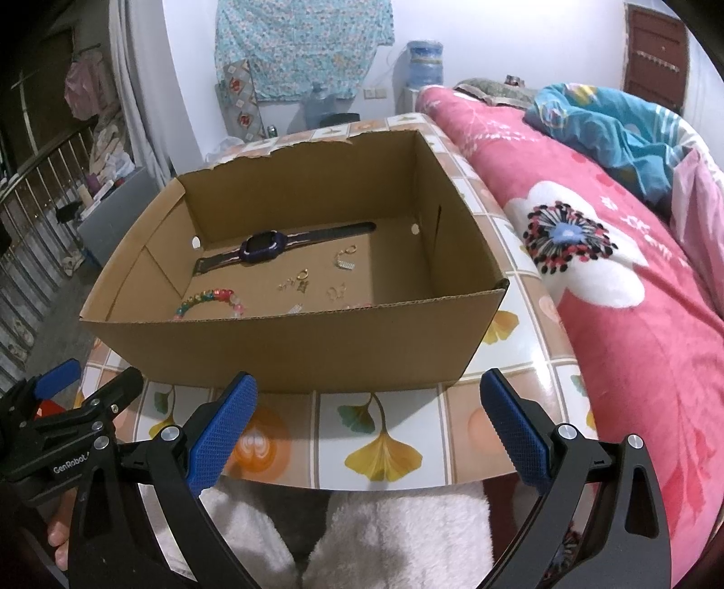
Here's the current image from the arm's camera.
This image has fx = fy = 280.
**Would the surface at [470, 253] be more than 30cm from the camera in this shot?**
no

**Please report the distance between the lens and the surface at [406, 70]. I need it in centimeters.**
152cm

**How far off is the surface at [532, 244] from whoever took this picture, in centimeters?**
30cm

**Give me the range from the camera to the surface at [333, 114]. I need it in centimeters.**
165cm

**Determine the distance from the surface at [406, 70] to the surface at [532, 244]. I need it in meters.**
2.02m

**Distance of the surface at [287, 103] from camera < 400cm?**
yes

